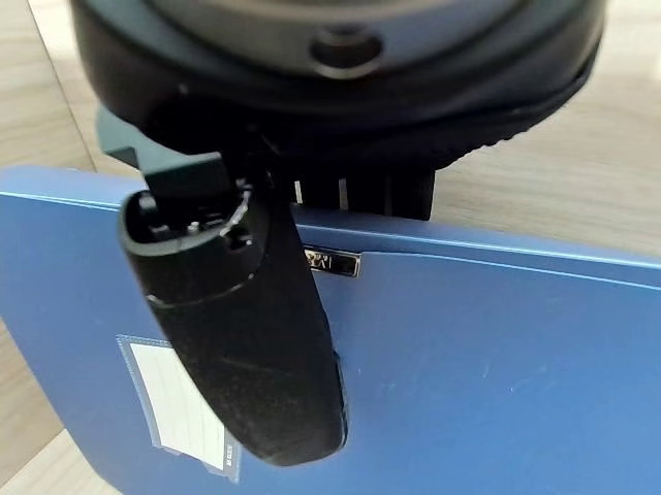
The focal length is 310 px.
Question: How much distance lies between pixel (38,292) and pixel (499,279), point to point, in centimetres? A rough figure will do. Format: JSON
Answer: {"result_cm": 20}

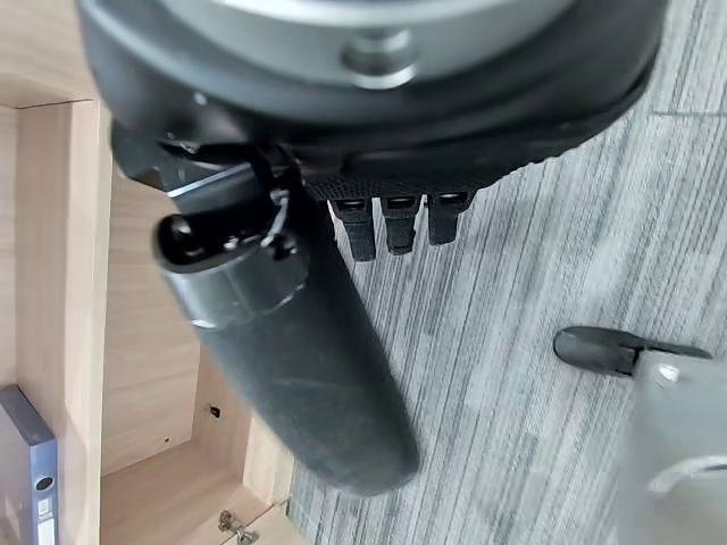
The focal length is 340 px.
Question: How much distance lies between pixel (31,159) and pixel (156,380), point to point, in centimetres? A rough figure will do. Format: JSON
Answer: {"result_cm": 54}

